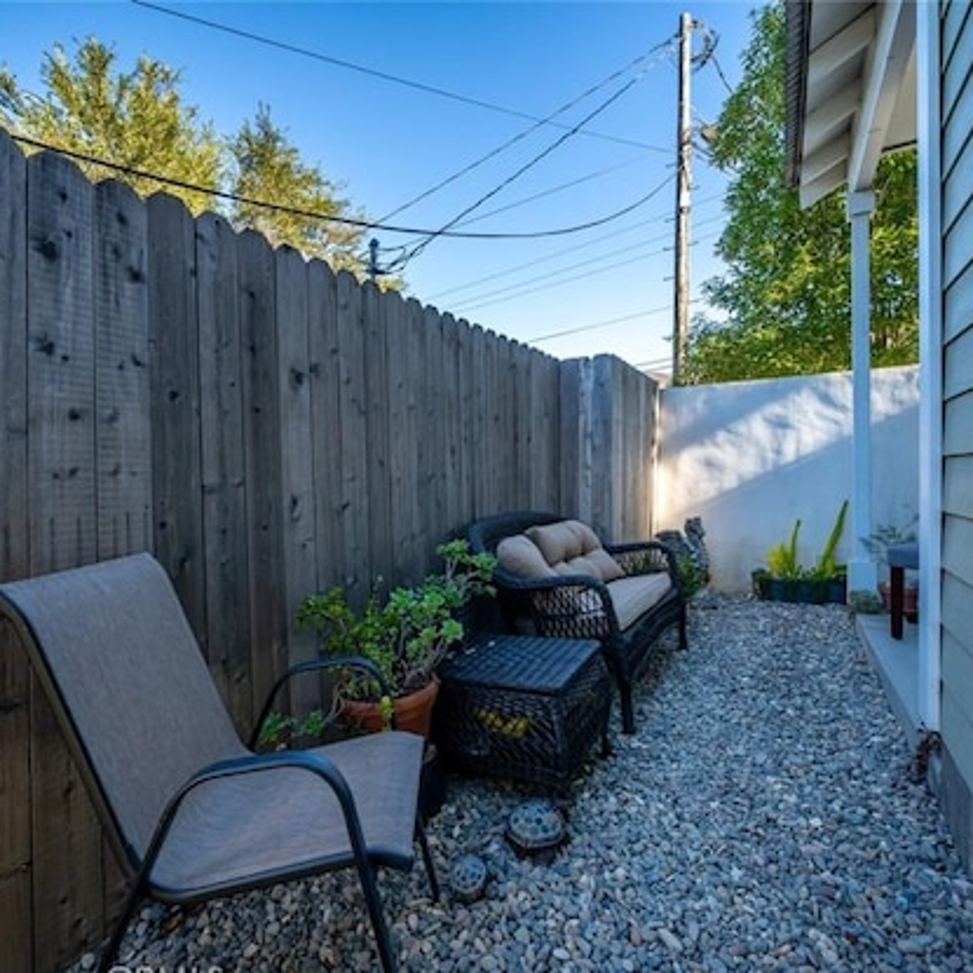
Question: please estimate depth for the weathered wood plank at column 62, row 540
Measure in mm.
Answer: Roughly 1784 millimeters.

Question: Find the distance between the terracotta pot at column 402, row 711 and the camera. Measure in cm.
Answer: About 210.8 centimeters from the camera.

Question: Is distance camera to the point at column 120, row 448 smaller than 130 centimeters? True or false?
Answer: False

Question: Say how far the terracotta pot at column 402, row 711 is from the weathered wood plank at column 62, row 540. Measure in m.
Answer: I'd say 1.037 meters.

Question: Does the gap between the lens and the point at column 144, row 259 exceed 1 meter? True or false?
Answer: True

